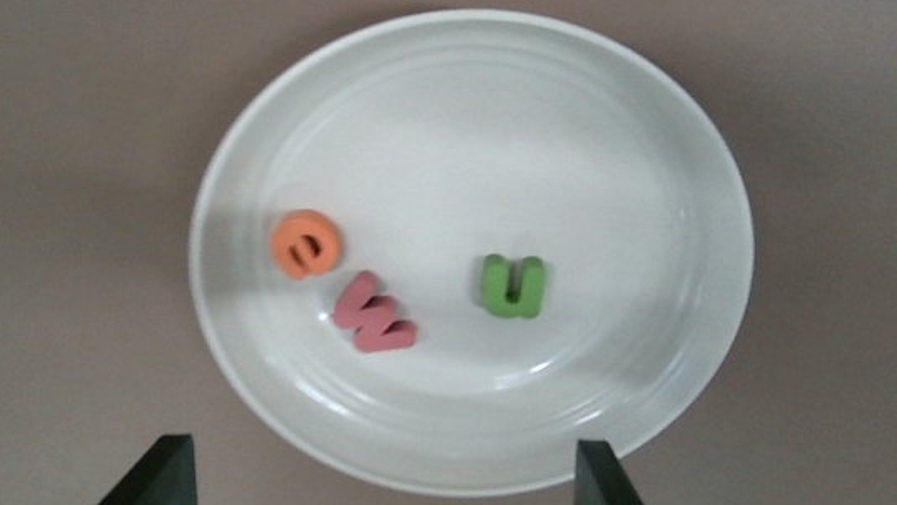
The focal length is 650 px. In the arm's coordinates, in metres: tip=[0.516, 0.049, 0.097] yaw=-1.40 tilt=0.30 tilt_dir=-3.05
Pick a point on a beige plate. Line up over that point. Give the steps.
Beige plate: at (471, 99)
Where the gripper would land: (408, 271)
Offset right in the image ≈ 0.023 m
Offset up in the image ≈ 0.068 m
Image right, in the arm's axes = (cos(yaw), sin(yaw)) = (cos(-1.40), sin(-1.40)) = (0.170, -0.985)
Image up, in the arm's axes = (-sin(yaw), cos(yaw)) = (0.985, 0.170)
Move = offset right × image right + offset up × image up = 0.023 × (0.170, -0.985) + 0.068 × (0.985, 0.170) = (0.071, -0.011) m
Goal = tip + move = (0.516, 0.049) + (0.071, -0.011) = (0.587, 0.038) m
Length of the move = √(0.071² + (-0.011)²) = 0.072 m
Lined up before moving (within 0.02 m)? 0.072 ≥ 0.02, so no
